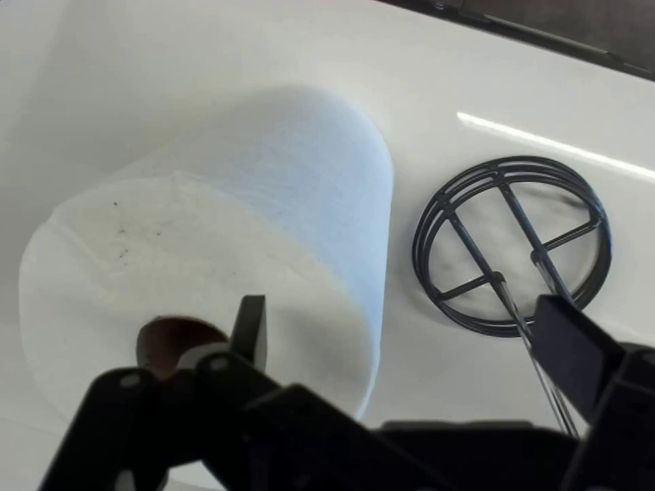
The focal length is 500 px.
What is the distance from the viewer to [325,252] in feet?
0.582

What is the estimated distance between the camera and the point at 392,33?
1.302ft

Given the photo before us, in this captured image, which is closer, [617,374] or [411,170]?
[617,374]

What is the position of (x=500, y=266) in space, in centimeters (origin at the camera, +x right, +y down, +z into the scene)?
(15.9, 2.0, 46.6)

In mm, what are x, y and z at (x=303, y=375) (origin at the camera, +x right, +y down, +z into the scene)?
(-9, 50, 191)

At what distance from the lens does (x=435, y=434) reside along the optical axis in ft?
0.310

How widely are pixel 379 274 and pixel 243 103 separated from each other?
263mm

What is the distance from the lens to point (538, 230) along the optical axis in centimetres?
44.9

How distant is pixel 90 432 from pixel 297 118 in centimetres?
23.8

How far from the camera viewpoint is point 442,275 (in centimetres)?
47.5

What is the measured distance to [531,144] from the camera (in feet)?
1.376

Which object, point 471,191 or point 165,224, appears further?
point 471,191

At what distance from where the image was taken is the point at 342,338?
7.15 inches

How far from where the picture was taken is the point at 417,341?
0.514 m

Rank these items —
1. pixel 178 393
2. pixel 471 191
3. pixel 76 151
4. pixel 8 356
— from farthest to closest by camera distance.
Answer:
pixel 8 356 > pixel 76 151 > pixel 471 191 > pixel 178 393

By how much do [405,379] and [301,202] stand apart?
0.388 meters

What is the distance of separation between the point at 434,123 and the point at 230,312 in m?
0.298

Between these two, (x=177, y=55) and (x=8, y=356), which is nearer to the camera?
(x=177, y=55)

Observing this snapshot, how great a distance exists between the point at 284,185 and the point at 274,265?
40 millimetres

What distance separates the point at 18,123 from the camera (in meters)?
0.463

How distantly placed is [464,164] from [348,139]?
0.151 meters

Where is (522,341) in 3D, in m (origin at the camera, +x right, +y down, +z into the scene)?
(0.191, 0.095, 0.499)

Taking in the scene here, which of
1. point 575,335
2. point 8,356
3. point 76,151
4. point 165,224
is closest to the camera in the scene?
point 575,335
